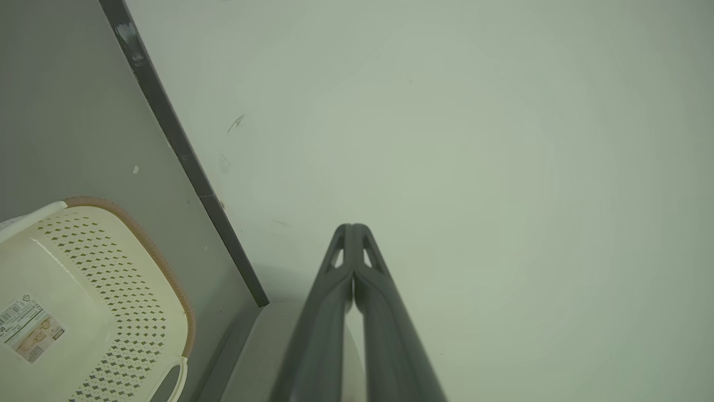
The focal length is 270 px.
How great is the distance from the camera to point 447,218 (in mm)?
613

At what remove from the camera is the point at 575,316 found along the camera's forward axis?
699 mm

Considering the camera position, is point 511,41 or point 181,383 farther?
point 511,41

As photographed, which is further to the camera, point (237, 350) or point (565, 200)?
point (237, 350)

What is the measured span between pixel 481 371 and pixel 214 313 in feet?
2.854

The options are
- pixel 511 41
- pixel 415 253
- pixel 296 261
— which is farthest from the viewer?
pixel 296 261

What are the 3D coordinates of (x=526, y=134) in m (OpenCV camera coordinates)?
(0.306, -0.109, 0.487)

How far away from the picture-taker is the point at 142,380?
0.378 meters

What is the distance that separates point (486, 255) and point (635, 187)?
0.315m

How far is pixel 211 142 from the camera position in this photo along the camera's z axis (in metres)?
0.591

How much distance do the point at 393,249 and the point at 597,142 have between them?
1.508 feet

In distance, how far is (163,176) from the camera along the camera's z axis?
0.570 m

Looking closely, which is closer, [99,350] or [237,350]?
[99,350]

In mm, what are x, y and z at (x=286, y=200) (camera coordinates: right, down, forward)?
(-164, 13, 648)

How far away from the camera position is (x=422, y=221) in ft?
2.060

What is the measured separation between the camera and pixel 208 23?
46.4cm

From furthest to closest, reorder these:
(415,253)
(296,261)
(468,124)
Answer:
(296,261)
(415,253)
(468,124)

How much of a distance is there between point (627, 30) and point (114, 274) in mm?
851

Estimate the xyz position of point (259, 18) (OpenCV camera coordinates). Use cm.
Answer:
(-16.2, -29.8, 45.1)

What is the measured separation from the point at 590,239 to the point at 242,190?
0.784 metres

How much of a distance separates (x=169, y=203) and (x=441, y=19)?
2.073 ft

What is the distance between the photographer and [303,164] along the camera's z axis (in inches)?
23.23

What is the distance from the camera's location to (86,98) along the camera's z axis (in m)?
0.429
